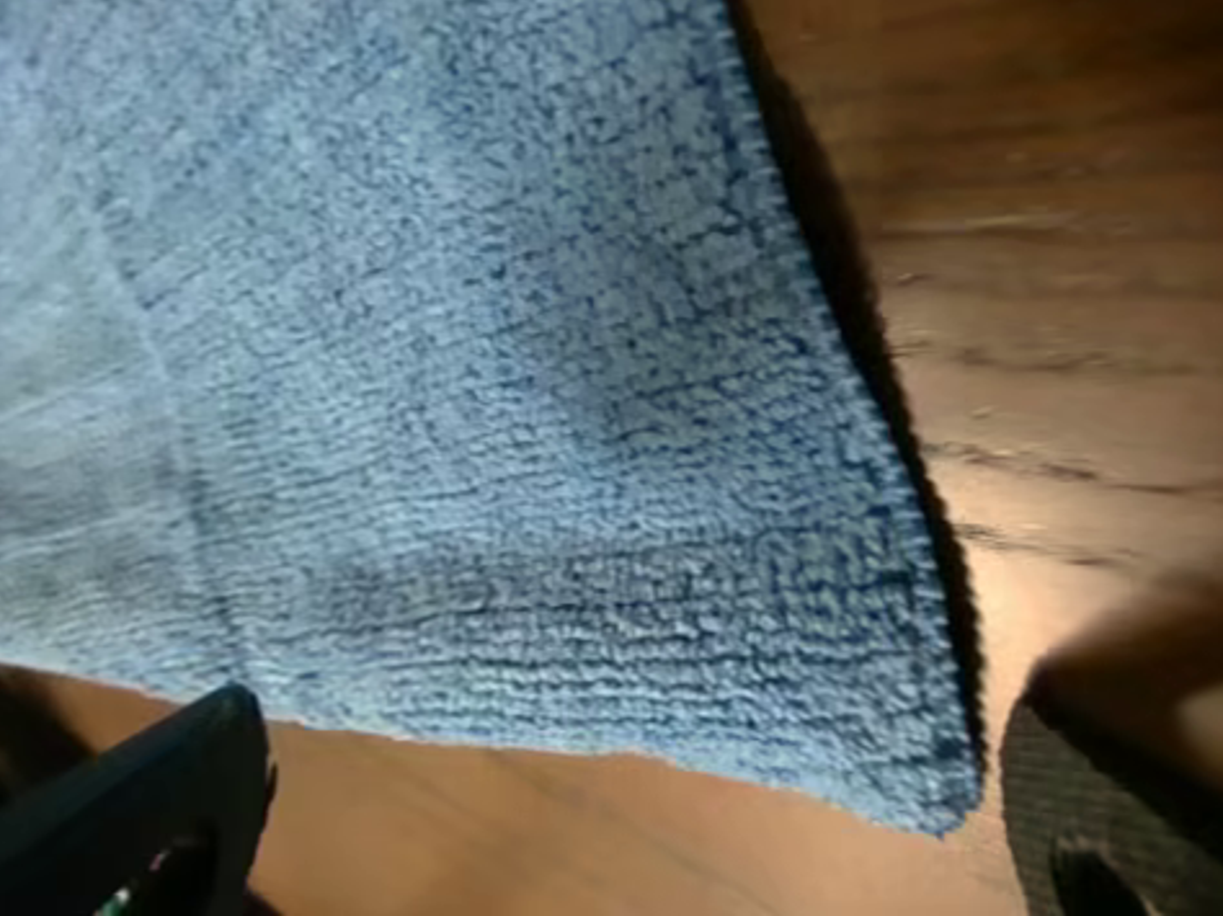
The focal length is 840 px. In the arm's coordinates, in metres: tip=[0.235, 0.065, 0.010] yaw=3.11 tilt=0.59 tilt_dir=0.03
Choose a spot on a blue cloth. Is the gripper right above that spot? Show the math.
Blue cloth: pixel (396, 437)
Going straight down, the gripper lands at: (716, 651)
Gap right in the picture ~ -0.057 m
Gap up in the picture ~ 0.016 m
Picture right, in the arm's axes = (cos(yaw), sin(yaw)) = (cos(3.11), sin(3.11)) = (-1.000, 0.032)
Picture up, in the arm's axes = (-sin(yaw), cos(yaw)) = (-0.032, -1.000)
Move = gap right * picture right + gap up * picture up = -0.057 * (-1.000, 0.032) + 0.016 * (-0.032, -1.000) = (0.056, -0.018) m
Target = tip + move = (0.235, 0.065) + (0.056, -0.018) = (0.291, 0.047) m
Length of the move = sqrt(0.056**2 + (-0.018)**2) = 0.059 m
Lined up (within 0.02 m)? 0.059 >= 0.02, so no
